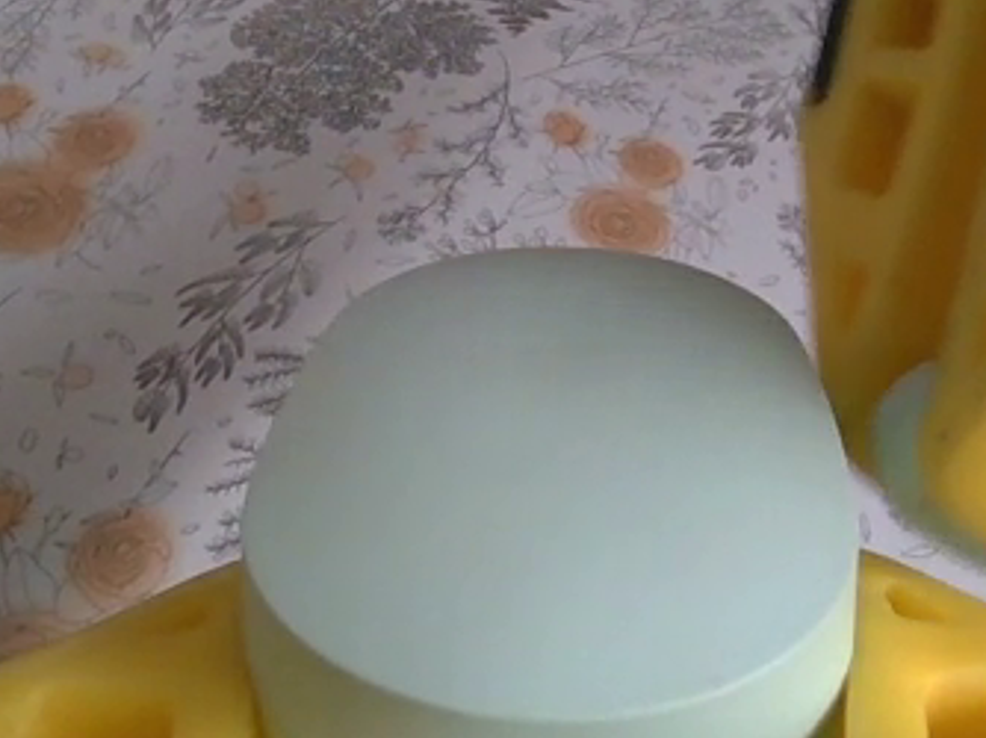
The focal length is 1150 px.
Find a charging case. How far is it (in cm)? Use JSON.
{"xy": [553, 571], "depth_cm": 6.3}
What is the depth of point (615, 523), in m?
0.07
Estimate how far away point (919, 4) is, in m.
0.10
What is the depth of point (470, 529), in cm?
6.6
